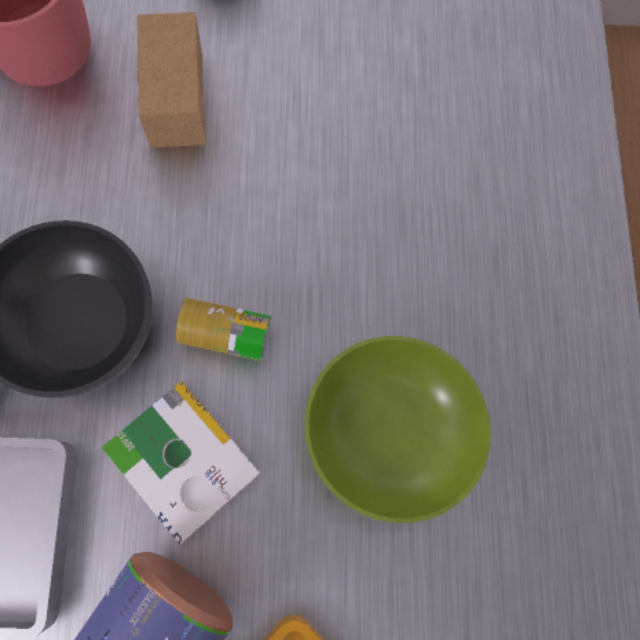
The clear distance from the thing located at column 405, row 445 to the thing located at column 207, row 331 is 42 millimeters.
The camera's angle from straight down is 18 deg.
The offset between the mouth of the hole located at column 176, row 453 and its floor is 8 millimeters.
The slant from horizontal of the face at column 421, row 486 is 40 deg.
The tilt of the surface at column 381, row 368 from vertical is 50 deg.
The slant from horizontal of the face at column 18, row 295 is 38 deg.
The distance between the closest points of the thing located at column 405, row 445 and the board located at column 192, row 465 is 39 millimeters.
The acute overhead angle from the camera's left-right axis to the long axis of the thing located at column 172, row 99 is 85 deg.
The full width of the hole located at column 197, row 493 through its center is 23 millimeters.
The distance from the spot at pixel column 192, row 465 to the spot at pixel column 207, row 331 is 92 millimeters.
